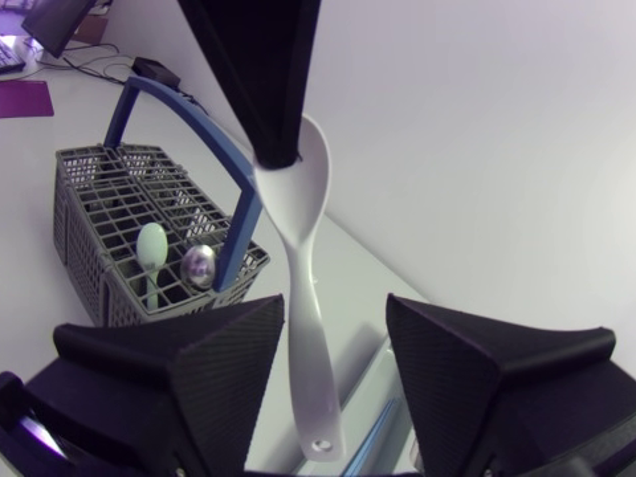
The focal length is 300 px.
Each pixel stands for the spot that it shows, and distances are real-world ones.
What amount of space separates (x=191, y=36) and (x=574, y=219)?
1.384 m

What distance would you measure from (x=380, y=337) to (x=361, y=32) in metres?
0.715

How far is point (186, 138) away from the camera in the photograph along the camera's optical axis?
2.270 ft

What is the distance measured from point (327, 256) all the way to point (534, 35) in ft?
2.355

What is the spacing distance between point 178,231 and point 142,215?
0.036 metres

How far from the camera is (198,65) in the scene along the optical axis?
0.914 m

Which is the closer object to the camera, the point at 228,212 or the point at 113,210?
the point at 113,210

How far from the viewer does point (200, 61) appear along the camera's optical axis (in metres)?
0.905

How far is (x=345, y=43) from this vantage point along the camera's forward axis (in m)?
0.664

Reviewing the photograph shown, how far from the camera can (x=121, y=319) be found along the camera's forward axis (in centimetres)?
19.1

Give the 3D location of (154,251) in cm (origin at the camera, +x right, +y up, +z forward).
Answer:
(-11.8, -1.0, 19.5)

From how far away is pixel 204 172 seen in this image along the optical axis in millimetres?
609

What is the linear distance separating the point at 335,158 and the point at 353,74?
224mm

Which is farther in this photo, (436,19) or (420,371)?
(436,19)

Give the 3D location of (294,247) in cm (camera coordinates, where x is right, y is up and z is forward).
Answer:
(-0.8, -0.3, 9.9)

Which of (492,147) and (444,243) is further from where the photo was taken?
(444,243)

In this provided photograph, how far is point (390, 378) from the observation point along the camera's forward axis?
411mm

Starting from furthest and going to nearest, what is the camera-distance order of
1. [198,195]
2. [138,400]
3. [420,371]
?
[198,195] > [420,371] > [138,400]

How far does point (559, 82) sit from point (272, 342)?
29.91 inches

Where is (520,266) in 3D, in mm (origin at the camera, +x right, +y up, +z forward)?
(471, -73, 591)

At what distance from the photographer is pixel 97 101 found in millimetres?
566

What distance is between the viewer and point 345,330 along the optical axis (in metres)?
0.458

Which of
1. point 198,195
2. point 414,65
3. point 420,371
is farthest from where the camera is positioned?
point 414,65
